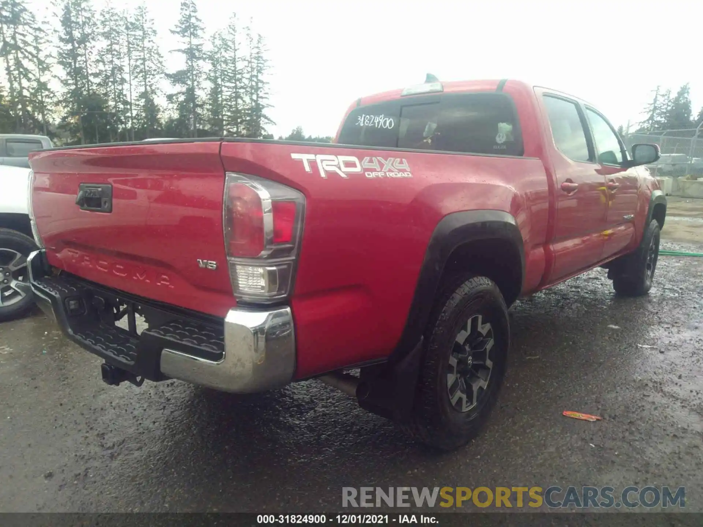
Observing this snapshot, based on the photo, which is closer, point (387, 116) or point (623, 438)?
point (623, 438)

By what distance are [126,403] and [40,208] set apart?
125 cm

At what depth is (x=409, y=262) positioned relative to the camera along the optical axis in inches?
81.2

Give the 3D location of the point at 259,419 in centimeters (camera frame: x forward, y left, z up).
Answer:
(283, 53, -89)

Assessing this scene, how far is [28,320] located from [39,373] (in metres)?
1.36

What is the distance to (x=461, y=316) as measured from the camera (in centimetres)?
240

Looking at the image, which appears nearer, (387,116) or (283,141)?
(283,141)

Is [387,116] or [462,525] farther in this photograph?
[387,116]

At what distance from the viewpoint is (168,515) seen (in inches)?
82.2

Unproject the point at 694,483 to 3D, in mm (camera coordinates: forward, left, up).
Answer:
(2301, -1584, -1015)

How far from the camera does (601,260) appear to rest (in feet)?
13.9

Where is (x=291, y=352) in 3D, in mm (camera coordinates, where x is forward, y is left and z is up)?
(1728, 207, -308)

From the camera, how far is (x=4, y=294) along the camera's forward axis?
445cm

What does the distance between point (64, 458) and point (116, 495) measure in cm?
47

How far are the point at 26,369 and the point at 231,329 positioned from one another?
270 centimetres

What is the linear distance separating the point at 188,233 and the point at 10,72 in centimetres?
4007

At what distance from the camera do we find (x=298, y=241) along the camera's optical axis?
5.59 ft

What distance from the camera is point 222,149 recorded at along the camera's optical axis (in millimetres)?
1672

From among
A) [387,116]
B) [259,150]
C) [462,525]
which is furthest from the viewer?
[387,116]

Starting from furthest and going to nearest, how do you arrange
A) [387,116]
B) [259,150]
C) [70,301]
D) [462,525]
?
[387,116], [70,301], [462,525], [259,150]

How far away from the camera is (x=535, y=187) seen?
9.80ft

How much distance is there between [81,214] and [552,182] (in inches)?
106

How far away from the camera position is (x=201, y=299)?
189cm
